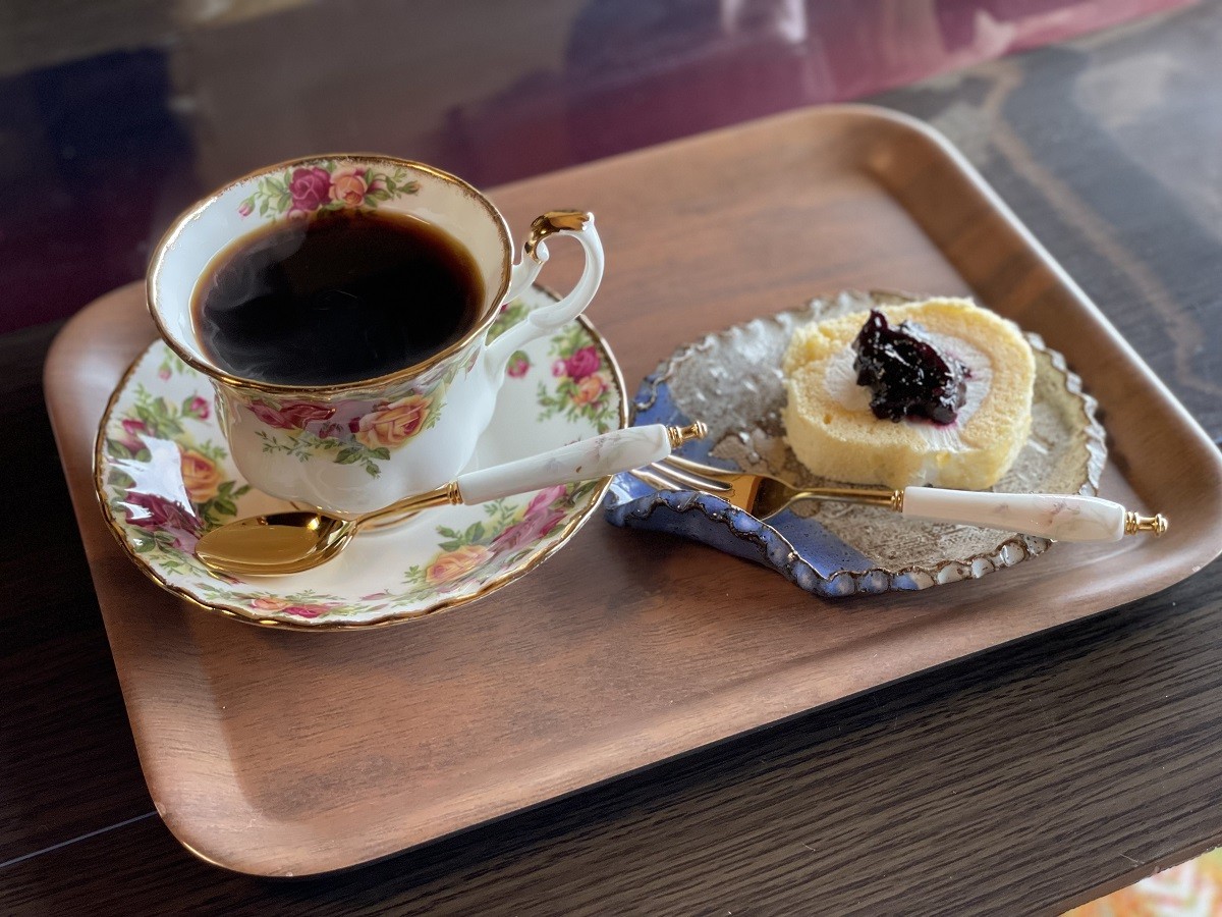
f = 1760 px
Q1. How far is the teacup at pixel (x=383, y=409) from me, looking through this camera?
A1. 17.4 in

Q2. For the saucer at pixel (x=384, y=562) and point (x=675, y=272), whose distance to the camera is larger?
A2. point (x=675, y=272)

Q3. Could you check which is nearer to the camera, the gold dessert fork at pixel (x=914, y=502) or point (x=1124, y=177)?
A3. the gold dessert fork at pixel (x=914, y=502)

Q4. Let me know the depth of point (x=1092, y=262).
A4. 22.4 in

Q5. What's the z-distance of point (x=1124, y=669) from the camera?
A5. 17.8 in

